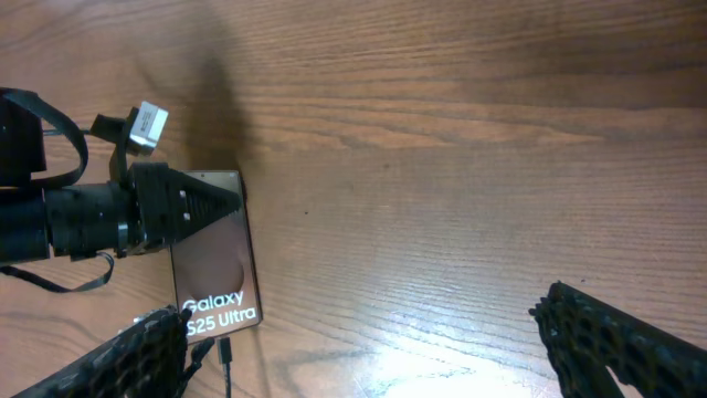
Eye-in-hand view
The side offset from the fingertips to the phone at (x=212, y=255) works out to 13.9cm left.
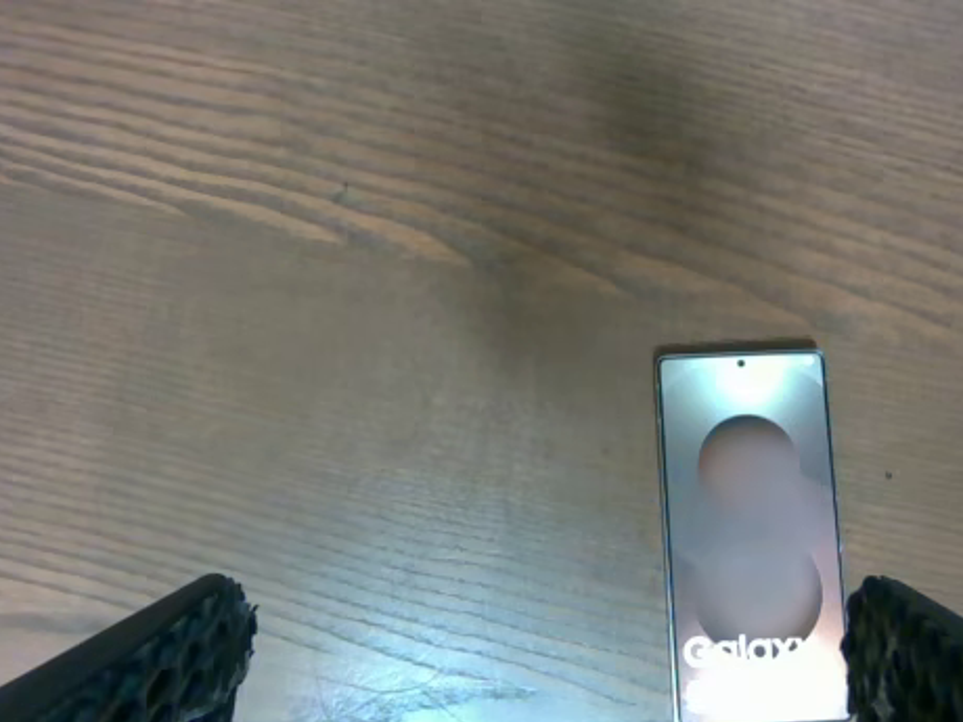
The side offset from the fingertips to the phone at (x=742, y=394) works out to 8.4cm right.
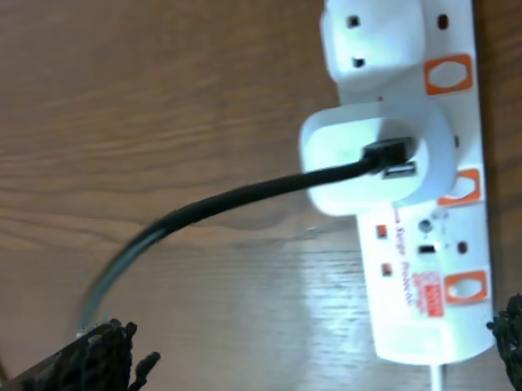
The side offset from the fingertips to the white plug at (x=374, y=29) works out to 3.4cm right.
